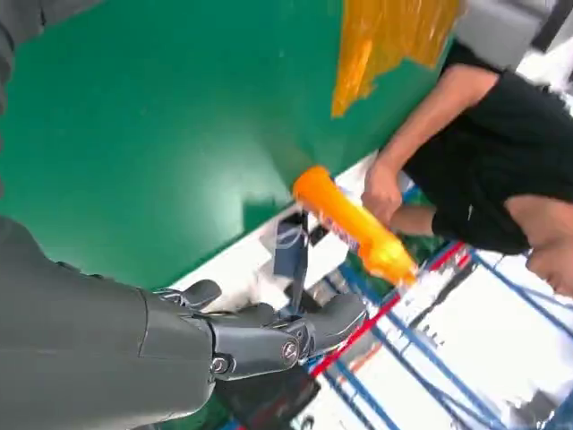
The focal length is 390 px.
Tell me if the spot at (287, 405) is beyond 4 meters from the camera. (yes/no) no
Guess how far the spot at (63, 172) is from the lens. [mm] The depth of the spot at (63, 172) is 422 millimeters.
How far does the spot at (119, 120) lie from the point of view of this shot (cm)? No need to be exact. From the lens, the spot at (119, 120) is about 43 centimeters away.
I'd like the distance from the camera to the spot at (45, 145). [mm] From the viewpoint of this photo, the spot at (45, 145) is 388 millimeters away.
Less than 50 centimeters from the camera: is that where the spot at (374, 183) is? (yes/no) no
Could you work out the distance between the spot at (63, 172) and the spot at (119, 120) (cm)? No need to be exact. The distance of the spot at (63, 172) from the spot at (119, 120) is about 9 centimeters.
